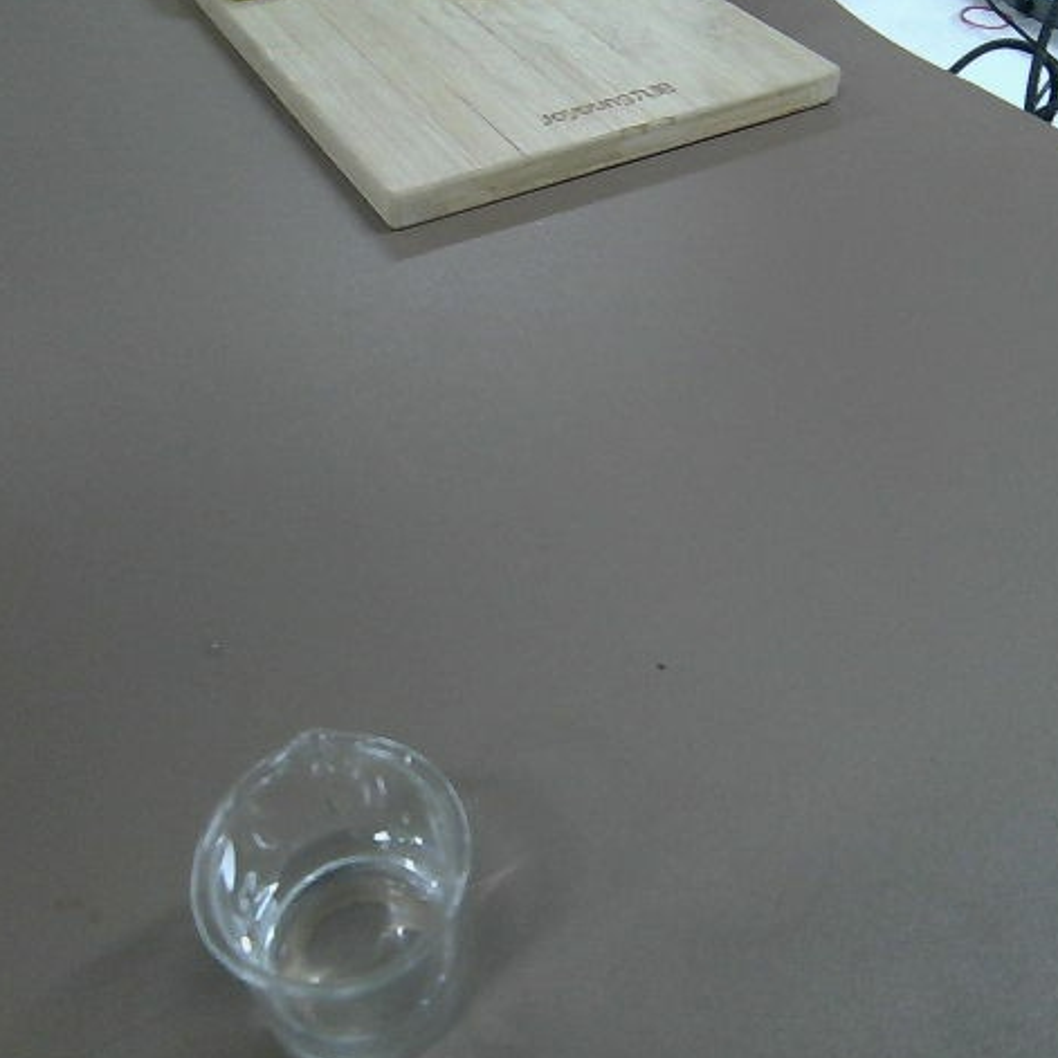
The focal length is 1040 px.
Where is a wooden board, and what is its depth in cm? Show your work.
Location: (454, 99)
Edge pixels: (286, 107), (809, 107)
Apparent span = 809 - 286 = 523 px
True span ≈ 24.8 cm
Depth = focal length × true span / apparent span = 1040 × 24.8 / 523 = 49.3 cm
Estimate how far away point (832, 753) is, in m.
0.272
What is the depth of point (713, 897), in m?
0.246
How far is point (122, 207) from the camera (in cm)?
44.1
